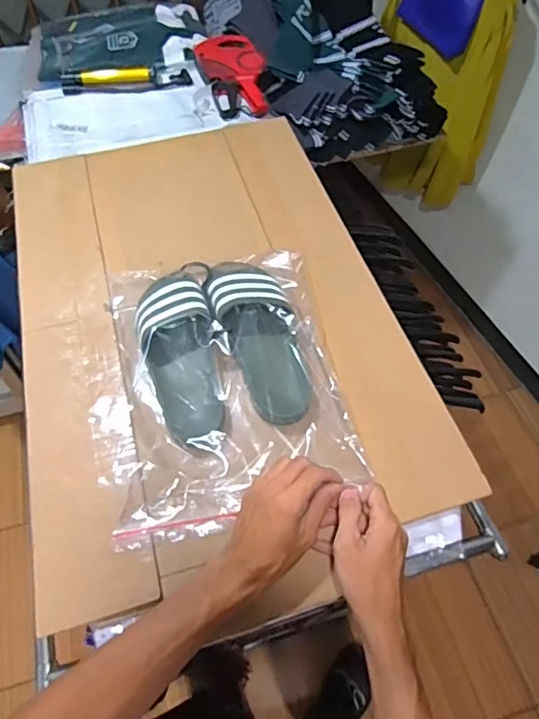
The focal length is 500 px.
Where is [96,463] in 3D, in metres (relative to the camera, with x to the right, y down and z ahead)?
(-0.207, 0.123, 0.602)

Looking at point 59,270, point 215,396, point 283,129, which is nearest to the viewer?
point 215,396

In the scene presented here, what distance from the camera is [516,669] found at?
4.483 feet

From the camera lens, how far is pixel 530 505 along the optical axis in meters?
1.654

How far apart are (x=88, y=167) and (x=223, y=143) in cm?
24.5

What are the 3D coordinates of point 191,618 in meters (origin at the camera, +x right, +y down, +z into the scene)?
(-0.072, 0.236, 0.474)

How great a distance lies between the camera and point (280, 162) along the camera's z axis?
85.3cm

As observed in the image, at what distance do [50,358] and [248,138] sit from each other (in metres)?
0.529

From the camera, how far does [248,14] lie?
1.046 metres

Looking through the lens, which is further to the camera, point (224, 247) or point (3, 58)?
point (3, 58)

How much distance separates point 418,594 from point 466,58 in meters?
1.487

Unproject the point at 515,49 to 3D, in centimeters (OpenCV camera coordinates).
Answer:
(73.0, -92.3, 147.2)

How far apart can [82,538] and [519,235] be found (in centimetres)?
159.9

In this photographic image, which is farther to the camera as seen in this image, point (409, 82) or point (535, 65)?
point (535, 65)

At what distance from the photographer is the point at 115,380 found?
65.5 centimetres

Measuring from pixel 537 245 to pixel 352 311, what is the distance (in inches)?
46.81

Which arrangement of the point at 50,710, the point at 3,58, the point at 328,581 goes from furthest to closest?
the point at 3,58 → the point at 328,581 → the point at 50,710

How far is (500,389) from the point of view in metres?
1.762

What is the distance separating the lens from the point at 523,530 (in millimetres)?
1509

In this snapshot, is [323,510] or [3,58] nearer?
[323,510]

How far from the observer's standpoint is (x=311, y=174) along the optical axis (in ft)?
2.760

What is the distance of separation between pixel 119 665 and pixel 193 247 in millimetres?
546

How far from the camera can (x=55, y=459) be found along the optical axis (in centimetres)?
60.2
